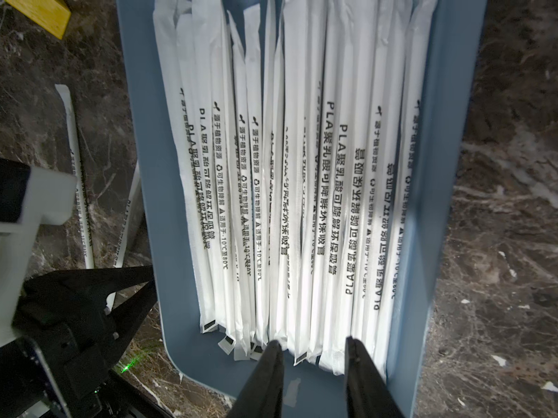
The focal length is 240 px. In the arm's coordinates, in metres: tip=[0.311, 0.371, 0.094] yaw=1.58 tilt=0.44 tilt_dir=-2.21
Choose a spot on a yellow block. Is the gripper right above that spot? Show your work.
Yellow block: at (58, 16)
Where the gripper would land: (349, 273)
Offset right in the image ≈ -0.263 m
Offset up in the image ≈ 0.185 m
Image right, in the arm's axes = (cos(yaw), sin(yaw)) = (cos(1.58), sin(1.58)) = (-0.009, 1.000)
Image up, in the arm's axes = (-sin(yaw), cos(yaw)) = (-1.000, -0.009)
Move = offset right · image right + offset up · image up = -0.263 · (-0.009, 1.000) + 0.185 · (-1.000, -0.009) = (-0.183, -0.265) m
Target = tip + move = (0.311, 0.371) + (-0.183, -0.265) = (0.128, 0.106) m
Distance to move = √((-0.183)² + (-0.265)²) = 0.322 m
Lined up (within 0.02 m)? 0.322 ≥ 0.02, so no
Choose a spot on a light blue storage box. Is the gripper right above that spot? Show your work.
Light blue storage box: at (197, 356)
Where the gripper would land: (349, 273)
Offset right in the image ≈ -0.122 m
Offset up in the image ≈ -0.081 m
Image right, in the arm's axes = (cos(yaw), sin(yaw)) = (cos(1.58), sin(1.58)) = (-0.009, 1.000)
Image up, in the arm's axes = (-sin(yaw), cos(yaw)) = (-1.000, -0.009)
Move = offset right · image right + offset up · image up = -0.122 · (-0.009, 1.000) + (-0.081) · (-1.000, -0.009) = (0.082, -0.121) m
Target = tip + move = (0.311, 0.371) + (0.082, -0.121) = (0.393, 0.250) m
Distance to move = √(0.082² + (-0.121)²) = 0.146 m
Lined up (within 0.02 m)? 0.146 ≥ 0.02, so no
